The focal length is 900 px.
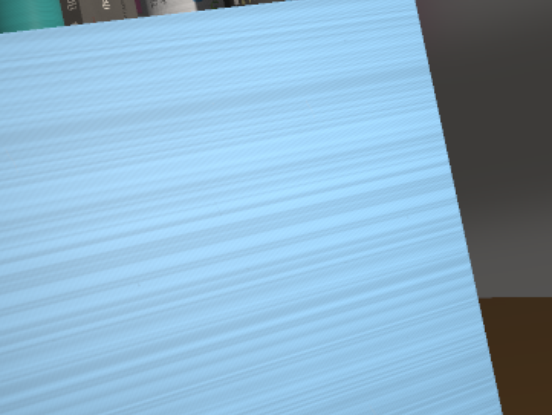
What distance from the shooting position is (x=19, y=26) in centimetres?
50.1

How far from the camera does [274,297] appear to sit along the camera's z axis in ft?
1.67

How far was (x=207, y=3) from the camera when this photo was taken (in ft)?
2.19

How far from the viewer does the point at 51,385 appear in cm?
43.9

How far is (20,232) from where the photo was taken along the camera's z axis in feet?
1.43

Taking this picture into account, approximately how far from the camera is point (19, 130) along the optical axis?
44.1 centimetres
